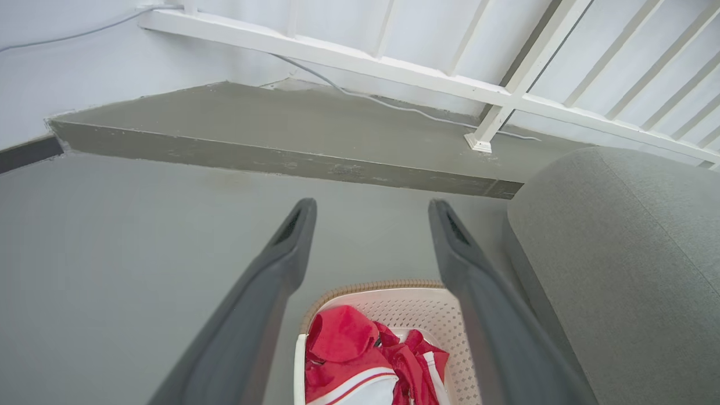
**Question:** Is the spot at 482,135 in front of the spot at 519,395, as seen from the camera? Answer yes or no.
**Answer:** no

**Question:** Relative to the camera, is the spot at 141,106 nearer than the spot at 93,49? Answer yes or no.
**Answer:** no

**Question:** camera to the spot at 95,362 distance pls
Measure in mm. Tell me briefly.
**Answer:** The spot at 95,362 appears at a camera distance of 354 mm.

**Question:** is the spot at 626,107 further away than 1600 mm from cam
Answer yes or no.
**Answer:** no

